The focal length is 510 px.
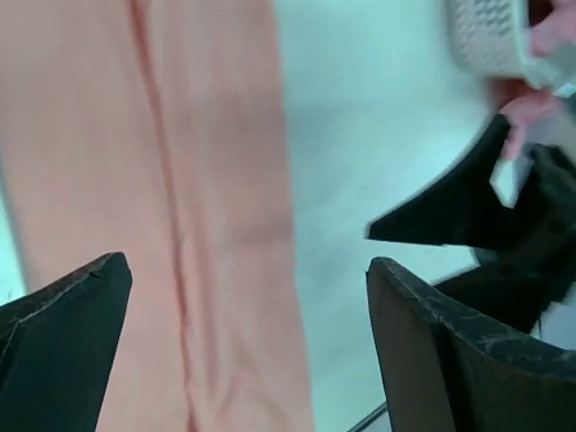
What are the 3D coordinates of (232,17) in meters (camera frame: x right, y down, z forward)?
(-0.040, -0.145, 0.362)

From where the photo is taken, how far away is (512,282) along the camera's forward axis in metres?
0.276

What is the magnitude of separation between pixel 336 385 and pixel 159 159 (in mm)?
291

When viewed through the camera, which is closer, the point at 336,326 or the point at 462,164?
the point at 462,164

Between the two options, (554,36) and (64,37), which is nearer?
(64,37)

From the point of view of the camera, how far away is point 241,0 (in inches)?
14.47

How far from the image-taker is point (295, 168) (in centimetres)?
43.2

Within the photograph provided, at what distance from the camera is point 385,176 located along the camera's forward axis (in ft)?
1.707

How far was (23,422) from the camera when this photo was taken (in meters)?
0.087

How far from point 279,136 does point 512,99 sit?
1.397 ft

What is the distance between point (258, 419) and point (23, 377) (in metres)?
0.363

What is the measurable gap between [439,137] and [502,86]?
0.171 metres

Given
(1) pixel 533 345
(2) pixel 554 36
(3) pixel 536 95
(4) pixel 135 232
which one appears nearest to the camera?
(1) pixel 533 345

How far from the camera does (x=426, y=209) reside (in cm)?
36.9

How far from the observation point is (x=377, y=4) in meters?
0.490

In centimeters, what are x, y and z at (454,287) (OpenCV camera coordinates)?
(9.4, 4.1, 29.0)

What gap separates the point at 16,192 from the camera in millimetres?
275
